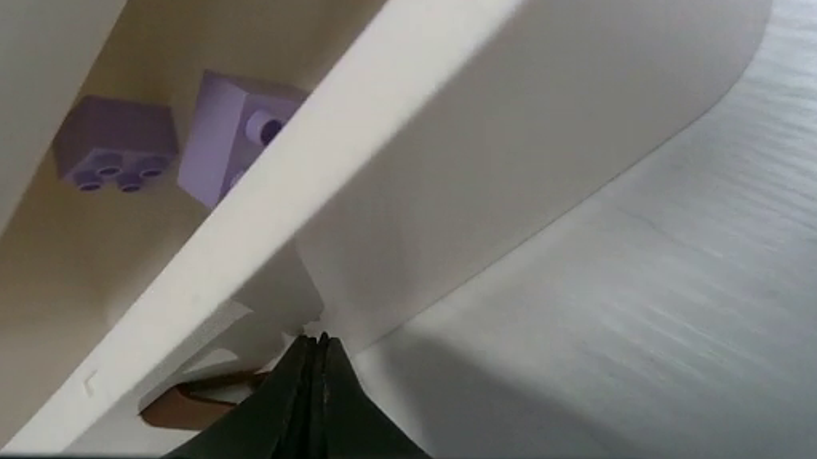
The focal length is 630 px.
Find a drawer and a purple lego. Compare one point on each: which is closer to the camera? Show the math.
Drawer: pixel (499, 45), depth ≈ 6.5 cm
Purple lego: pixel (109, 141), depth ≈ 20.5 cm
Compare the depths: 6.5 < 20.5
Closer: drawer
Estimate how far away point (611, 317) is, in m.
0.133
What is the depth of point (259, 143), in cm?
15.3
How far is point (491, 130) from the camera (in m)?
0.082
